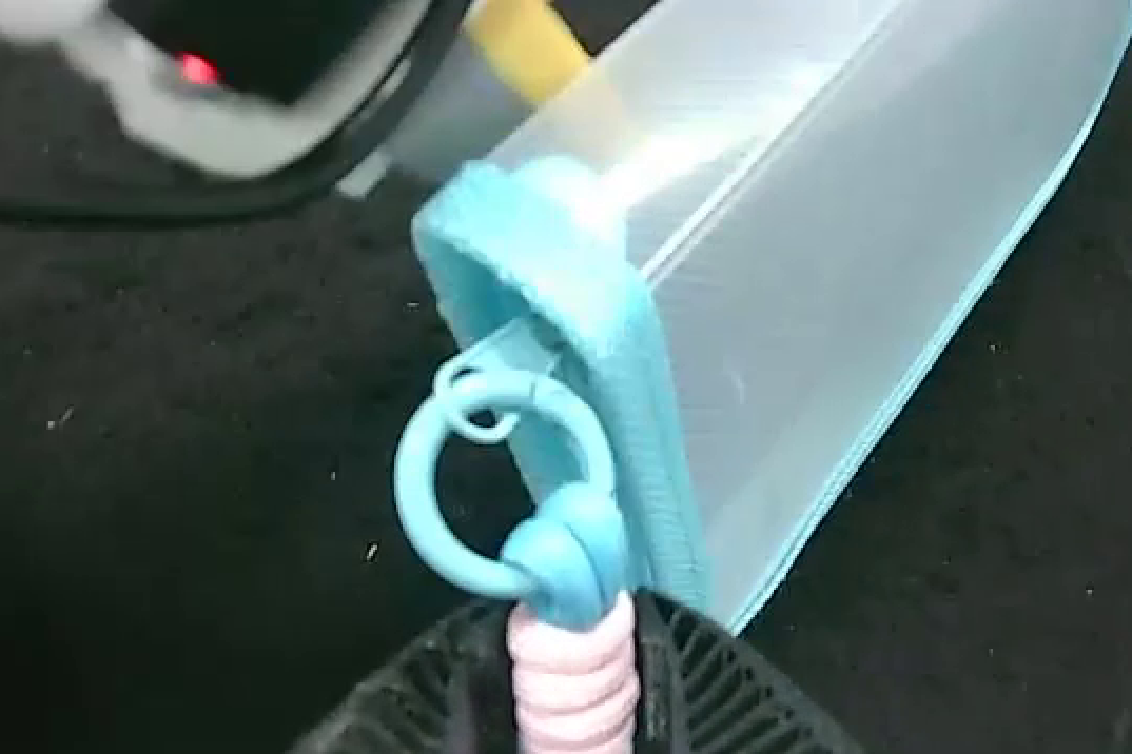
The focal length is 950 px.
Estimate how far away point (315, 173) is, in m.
0.23
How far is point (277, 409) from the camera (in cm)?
20.7
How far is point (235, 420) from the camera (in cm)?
20.4
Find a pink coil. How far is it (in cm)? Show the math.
Pixel: (578, 689)
Edge pixels: (517, 721), (632, 715)
Apparent size = √((632 − 517)² + (721 − 715)²) = 115 px
Actual size ≈ 1.5 cm
Depth = focal length × actual size / apparent size = 950 × 1.5 / 115 = 12.4 cm
